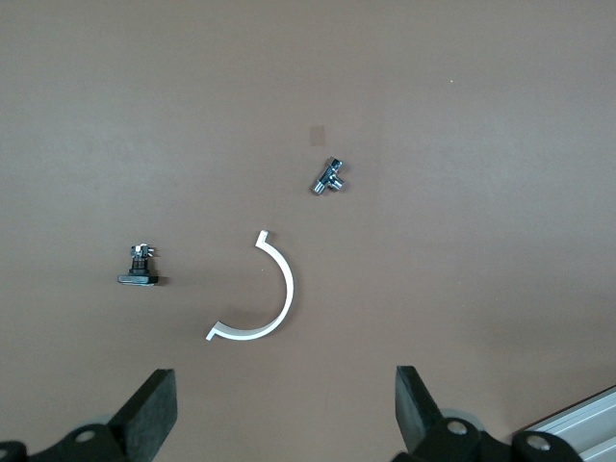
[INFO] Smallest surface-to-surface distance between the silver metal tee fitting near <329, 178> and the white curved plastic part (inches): 3.6
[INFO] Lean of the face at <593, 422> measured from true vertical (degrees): 71
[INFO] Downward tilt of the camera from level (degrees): 85
